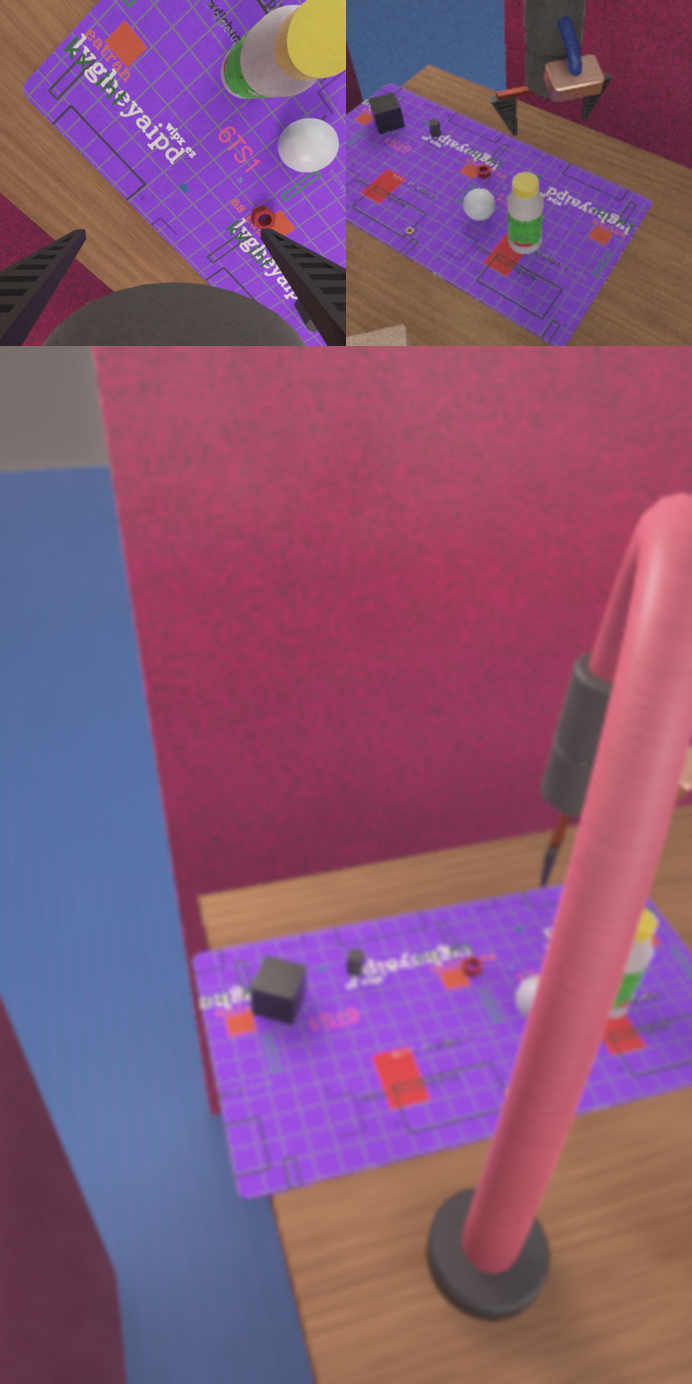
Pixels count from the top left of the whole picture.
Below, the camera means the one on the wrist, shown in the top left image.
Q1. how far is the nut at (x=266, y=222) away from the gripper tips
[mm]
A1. roughly 143 millimeters

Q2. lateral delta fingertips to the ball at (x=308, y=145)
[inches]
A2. right: 3.8 inches

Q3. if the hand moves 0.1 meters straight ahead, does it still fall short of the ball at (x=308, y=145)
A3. no

